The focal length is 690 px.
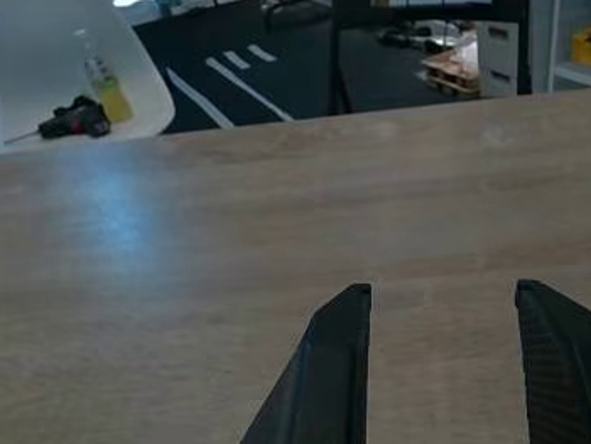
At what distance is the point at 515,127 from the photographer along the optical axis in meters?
0.498

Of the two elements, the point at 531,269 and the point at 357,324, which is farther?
the point at 531,269

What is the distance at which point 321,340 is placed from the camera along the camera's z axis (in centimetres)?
8.5

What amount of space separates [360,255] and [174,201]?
0.163 m

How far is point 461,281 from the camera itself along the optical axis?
1.139 ft

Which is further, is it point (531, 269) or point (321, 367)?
point (531, 269)

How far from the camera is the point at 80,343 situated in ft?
1.206

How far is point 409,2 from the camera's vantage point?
1.249 metres

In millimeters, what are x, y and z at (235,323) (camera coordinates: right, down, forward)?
(-30, 51, 355)

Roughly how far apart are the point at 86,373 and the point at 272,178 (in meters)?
0.205

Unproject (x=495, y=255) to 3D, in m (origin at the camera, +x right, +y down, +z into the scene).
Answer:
(0.108, 0.018, 0.361)

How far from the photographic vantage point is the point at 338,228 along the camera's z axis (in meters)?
0.417

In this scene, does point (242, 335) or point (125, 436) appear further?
point (242, 335)

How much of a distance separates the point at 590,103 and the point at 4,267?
1.418 feet

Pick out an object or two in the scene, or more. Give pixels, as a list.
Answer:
- dark floor (235, 48)
- white chair (68, 48)

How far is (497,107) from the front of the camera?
1.758 ft

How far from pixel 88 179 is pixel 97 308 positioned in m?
0.189

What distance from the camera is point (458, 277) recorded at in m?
0.349
